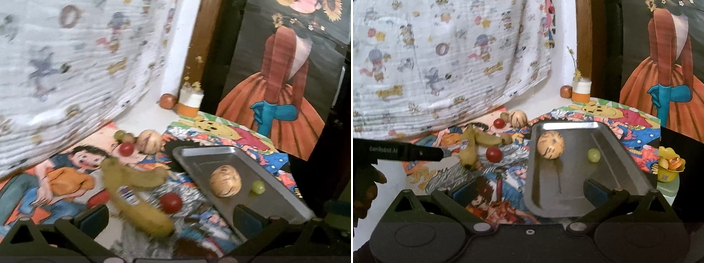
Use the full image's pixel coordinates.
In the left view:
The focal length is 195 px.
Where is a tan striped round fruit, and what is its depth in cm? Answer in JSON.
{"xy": [225, 181], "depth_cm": 30.4}
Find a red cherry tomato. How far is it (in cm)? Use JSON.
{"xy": [170, 202], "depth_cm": 25.4}
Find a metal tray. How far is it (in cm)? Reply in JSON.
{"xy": [195, 157], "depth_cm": 43.4}
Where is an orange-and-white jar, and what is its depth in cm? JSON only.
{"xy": [190, 103], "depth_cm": 66.6}
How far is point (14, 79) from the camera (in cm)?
15.6
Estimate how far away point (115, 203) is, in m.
0.237
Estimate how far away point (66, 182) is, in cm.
26.0
